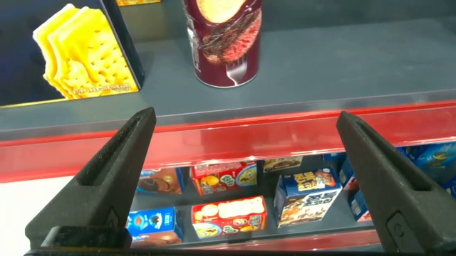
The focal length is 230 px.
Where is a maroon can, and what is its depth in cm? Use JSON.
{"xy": [224, 20], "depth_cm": 17.2}
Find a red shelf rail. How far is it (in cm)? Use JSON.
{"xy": [263, 137], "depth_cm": 20.2}
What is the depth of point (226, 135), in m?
0.199
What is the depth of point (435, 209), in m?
0.071
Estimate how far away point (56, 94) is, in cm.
21.3
